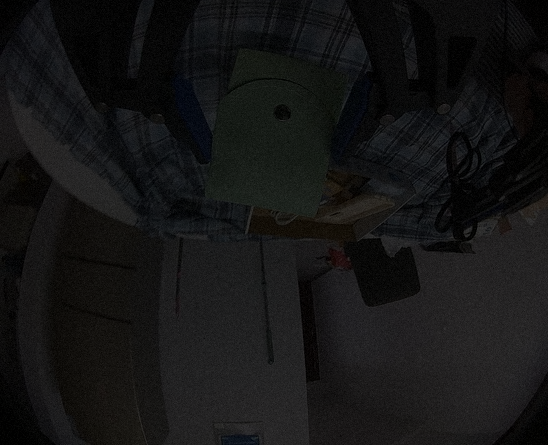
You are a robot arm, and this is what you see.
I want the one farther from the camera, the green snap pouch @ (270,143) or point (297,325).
Point (297,325).
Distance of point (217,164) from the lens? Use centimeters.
Roughly 11.5 centimetres.
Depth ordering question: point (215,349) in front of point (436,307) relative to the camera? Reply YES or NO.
YES.
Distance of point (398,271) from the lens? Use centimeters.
Roughly 98.7 centimetres.
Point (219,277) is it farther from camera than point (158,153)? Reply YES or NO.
YES.
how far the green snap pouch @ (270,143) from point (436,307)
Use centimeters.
Roughly 212.6 centimetres.
